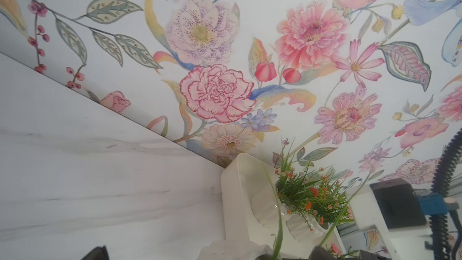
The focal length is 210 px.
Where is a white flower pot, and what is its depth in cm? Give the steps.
Position in the image: (297, 226)
Opposite edges: (295, 239), (313, 217)
Span in the image = √((313 − 295)² + (239 − 217)²) = 28 px
Actual span ≈ 7.9 cm
Distance = focal length × actual span / span in the image = 210 × 7.9 / 28 = 59.2 cm
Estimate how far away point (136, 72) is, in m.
0.400
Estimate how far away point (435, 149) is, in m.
0.542
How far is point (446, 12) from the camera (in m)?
0.332
